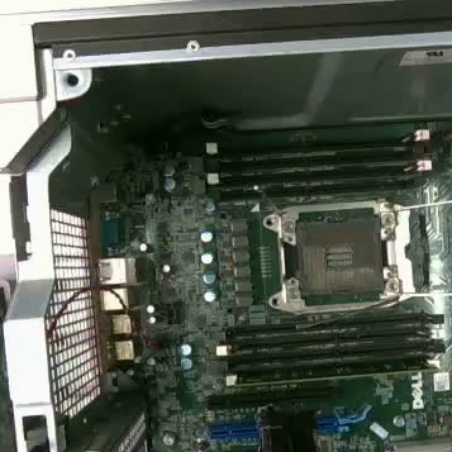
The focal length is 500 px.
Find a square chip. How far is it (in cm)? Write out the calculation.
Position in the image: (339, 253)
Opposite edges: (298, 257), (381, 253)
Size in pixels = √((381 - 298)² + (257 - 253)²) = 83 px
Actual size ≈ 5.9 cm
Depth = focal length × actual size / size in pixels = 500 × 5.9 / 83 = 35.5 cm
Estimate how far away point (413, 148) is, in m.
0.338
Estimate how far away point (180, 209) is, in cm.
34.9
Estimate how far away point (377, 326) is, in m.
0.352
